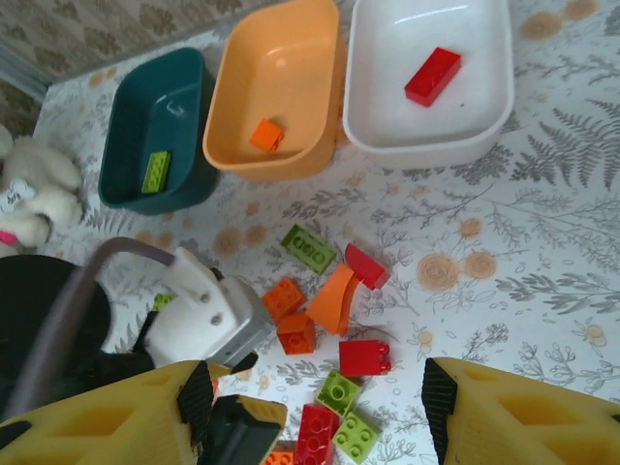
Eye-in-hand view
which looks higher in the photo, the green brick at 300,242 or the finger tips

In the photo, the green brick at 300,242 appears higher than the finger tips.

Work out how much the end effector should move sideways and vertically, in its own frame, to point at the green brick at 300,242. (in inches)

Aligning the claw with the green brick at 300,242 in the gripper frame takes 0.5 inches to the left and 4.8 inches down.

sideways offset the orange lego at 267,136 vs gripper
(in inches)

2.2 inches to the left to line up with the orange lego at 267,136.

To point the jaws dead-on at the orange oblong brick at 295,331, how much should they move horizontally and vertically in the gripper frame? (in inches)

To line the gripper up with the orange oblong brick at 295,331 in its own frame, it should move 0.7 inches to the left and 7.3 inches down.

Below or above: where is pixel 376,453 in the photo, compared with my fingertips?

Pixel 376,453 appears below the fingertips in the photo.

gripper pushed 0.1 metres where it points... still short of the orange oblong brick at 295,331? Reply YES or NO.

YES

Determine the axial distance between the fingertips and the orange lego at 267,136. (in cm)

42.6 centimetres or so.

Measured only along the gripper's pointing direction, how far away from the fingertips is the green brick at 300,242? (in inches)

12.5 inches along the approach axis.

